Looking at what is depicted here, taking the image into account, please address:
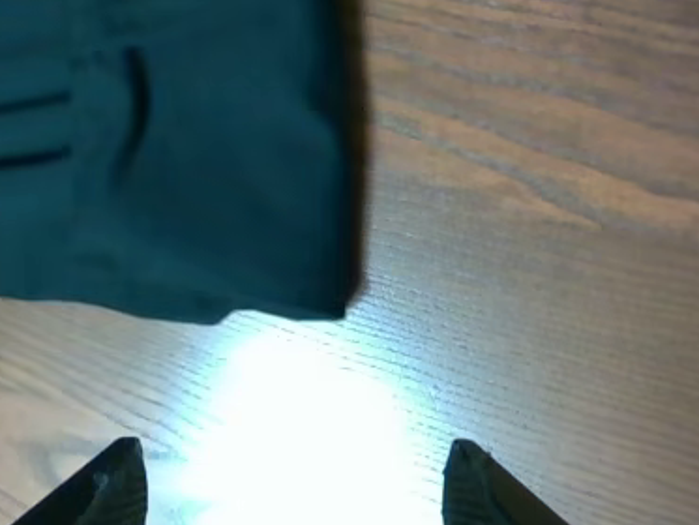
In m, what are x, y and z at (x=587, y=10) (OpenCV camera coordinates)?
(0.101, -0.107, 0.268)

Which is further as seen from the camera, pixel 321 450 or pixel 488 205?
pixel 321 450

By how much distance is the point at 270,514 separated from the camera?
1.084 ft

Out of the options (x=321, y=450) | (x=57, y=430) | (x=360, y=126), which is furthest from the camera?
(x=57, y=430)

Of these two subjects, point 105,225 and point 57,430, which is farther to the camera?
point 57,430

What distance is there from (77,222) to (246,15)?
0.453 ft

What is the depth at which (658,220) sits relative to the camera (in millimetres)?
272

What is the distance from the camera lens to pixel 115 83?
0.302m

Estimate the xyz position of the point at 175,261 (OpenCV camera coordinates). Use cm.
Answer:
(-8.9, -0.1, 30.3)

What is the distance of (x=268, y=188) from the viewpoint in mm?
297

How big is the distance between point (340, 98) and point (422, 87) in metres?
0.039

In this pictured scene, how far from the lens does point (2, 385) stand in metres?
0.361

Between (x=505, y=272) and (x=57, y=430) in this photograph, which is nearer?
(x=505, y=272)

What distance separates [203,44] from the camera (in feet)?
0.966

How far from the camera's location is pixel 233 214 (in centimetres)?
29.9

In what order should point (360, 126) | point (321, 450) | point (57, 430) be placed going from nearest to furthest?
point (360, 126) < point (321, 450) < point (57, 430)

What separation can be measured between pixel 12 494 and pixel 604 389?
1.161 ft

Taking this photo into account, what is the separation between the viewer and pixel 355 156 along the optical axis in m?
0.296

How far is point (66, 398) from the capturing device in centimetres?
35.1

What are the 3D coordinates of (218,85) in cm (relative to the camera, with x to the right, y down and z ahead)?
(-6.5, -8.7, 29.4)

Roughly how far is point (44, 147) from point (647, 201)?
300 millimetres

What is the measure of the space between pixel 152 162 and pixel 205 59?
5.8 centimetres

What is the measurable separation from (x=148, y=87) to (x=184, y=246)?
8.4 cm
